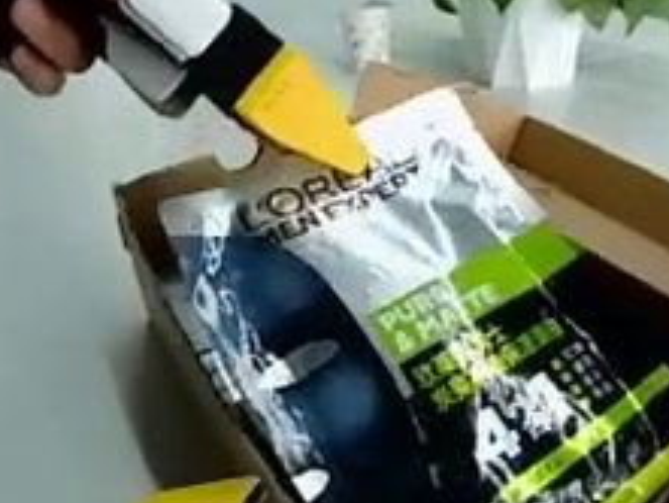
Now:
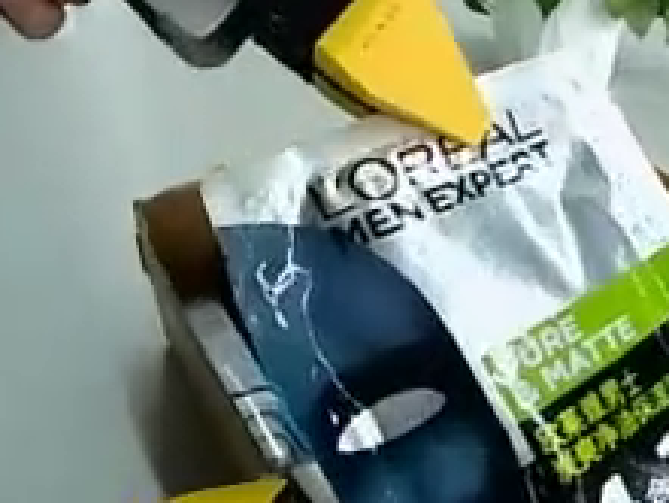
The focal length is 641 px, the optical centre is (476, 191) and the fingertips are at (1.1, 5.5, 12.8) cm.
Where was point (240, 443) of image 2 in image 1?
[207, 397]
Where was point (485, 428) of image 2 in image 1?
[373, 369]
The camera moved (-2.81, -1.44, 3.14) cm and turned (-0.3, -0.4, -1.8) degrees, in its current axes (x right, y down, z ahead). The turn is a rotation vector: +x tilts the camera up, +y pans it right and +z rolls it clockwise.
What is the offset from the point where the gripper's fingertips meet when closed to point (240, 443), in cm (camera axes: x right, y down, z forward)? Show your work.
Match in image 1: (207, 397)
Lens distortion: too large to triangulate
Depth ≈ 20.1 cm
Right of the camera ≈ -8.2 cm
Down from the camera ≈ 8.8 cm
Offset = (right, down, depth) − fingertips = (-8.2, 8.8, 20.1) − (1.1, 5.5, 12.8) = (-9.3, 3.3, 7.3) cm
If I closed now, would that point be between the fingertips? no
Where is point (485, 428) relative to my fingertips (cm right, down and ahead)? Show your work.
Match in image 1: (373, 369)
Lens distortion: small
Corrected for the turn = (373, 369) rotated by (0.3, 0.4, 1.8) degrees = (372, 362)
Parallax in x = 372 − 485 = -113 px
Pixels from centre = 372 − 476 = -104 px
Depth = (focal length × move right − pixels from centre × move ahead) / parallax = (641 × (-2.81) − (-104) × 3.14) / (-113) = (-1801.21 − (-326.56)) / (-113) = -1474.65 / (-113) = 13.1 cm
Right of the camera ≈ 0.2 cm
Down from the camera ≈ 5.1 cm
Offset = (right, down, depth) − fingertips = (0.2, 5.1, 13.1) − (1.1, 5.5, 12.8) = (-0.9, -0.4, 0.3) cm
If I closed now, would that point be between the fingertips? yes
